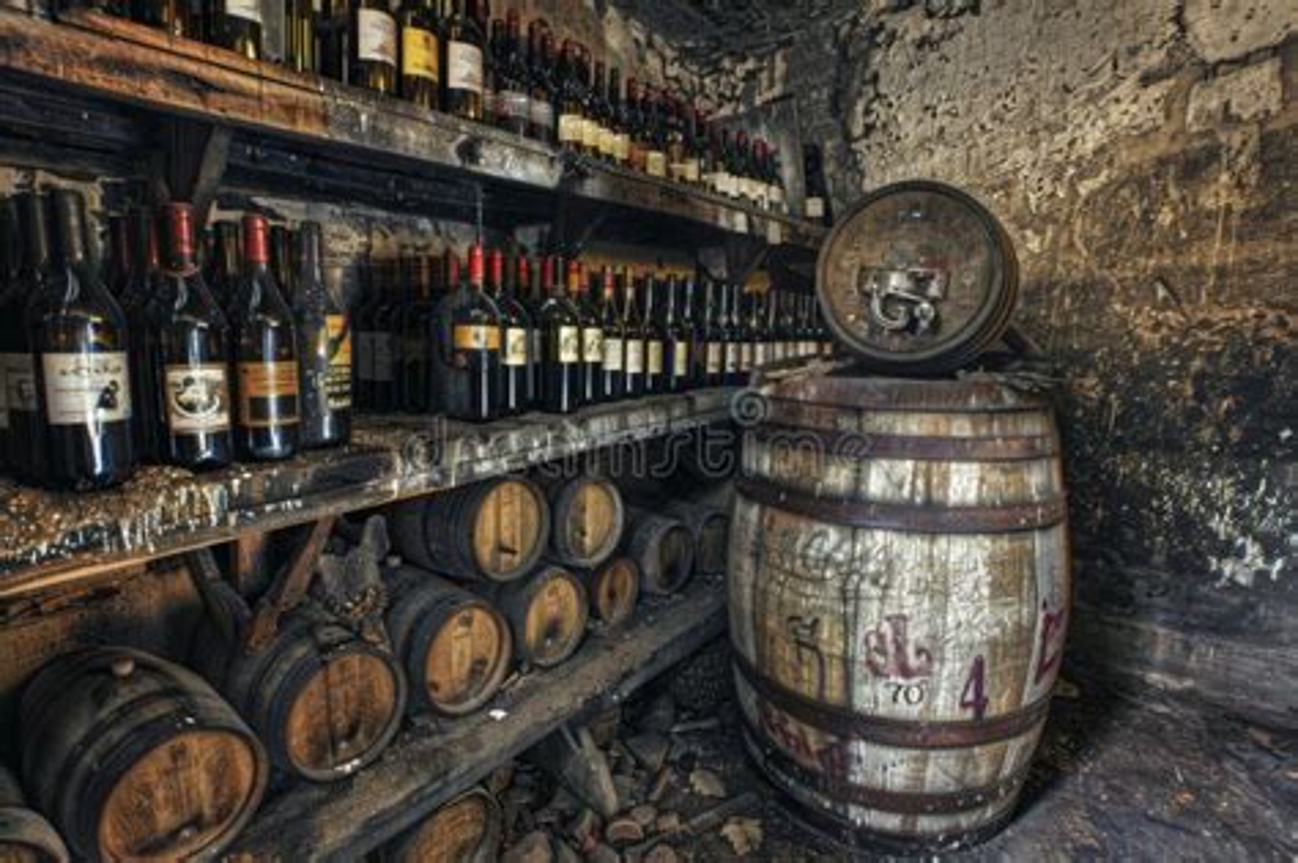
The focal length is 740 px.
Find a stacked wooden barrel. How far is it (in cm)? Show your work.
Pixel: (899, 598)
Edges: (899, 845), (905, 384)
Size in pixels = sqrt((905 - 899)**2 + (845 - 384)**2) = 461 px
Real size ~ 75.2 cm
Distance = focal length * real size / size in pixels = 740 * 75.2 / 461 = 120.7 cm
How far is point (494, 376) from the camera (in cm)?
125.2
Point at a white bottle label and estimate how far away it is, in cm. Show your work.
Pixel: (86, 387)
Edges: (45, 384), (130, 390)
Size in pixels = sqrt((130 - 45)**2 + (390 - 384)**2) = 85 px
Real size ~ 8.9 cm
Distance = focal length * real size / size in pixels = 740 * 8.9 / 85 = 77.5 cm
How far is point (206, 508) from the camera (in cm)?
82.4
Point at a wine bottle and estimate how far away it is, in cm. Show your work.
Pixel: (80, 363)
Edges: (64, 190), (91, 486)
Size in pixels = sqrt((91 - 64)**2 + (486 - 190)**2) = 297 px
Real size ~ 31.5 cm
Distance = focal length * real size / size in pixels = 740 * 31.5 / 297 = 78.5 cm
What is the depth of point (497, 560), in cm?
131.2
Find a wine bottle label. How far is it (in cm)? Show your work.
Pixel: (338, 363)
Edges: (338, 316), (338, 409)
Size in pixels = 409 - 316 = 93 px
Real size ~ 12.9 cm
Distance = focal length * real size / size in pixels = 740 * 12.9 / 93 = 102.6 cm
